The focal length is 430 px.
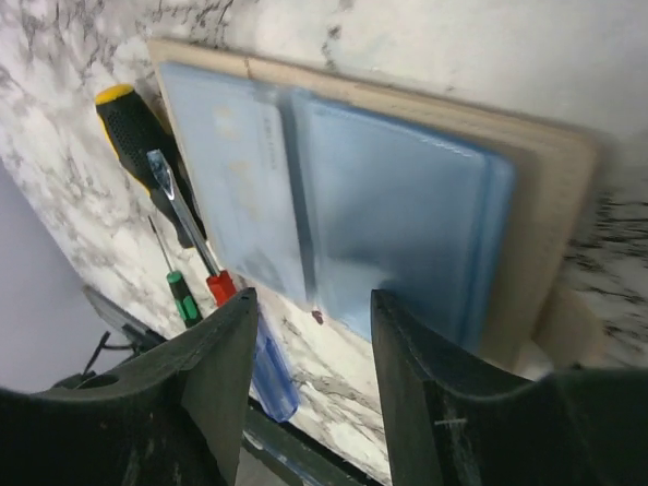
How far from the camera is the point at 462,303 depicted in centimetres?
11.9

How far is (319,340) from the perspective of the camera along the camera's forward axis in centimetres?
21.7

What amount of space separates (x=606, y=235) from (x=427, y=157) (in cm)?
4.2

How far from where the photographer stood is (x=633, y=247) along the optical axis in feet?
0.29

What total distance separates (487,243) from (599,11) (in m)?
0.05

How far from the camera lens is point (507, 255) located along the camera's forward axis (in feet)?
0.34

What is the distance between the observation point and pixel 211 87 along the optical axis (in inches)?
5.67

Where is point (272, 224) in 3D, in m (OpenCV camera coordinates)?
(-0.020, -0.007, 0.163)

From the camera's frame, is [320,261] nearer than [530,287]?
No

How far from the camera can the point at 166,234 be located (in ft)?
0.95

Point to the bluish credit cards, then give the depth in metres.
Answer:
(392, 218), 0.120 metres

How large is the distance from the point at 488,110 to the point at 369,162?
1.33 inches

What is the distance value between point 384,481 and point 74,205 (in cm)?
39.6

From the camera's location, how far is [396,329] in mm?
102

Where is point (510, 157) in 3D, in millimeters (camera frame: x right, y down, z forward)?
(40, -18, 91)

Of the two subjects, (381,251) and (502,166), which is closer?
(502,166)

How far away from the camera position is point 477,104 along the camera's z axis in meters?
0.09

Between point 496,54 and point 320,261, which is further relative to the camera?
point 320,261
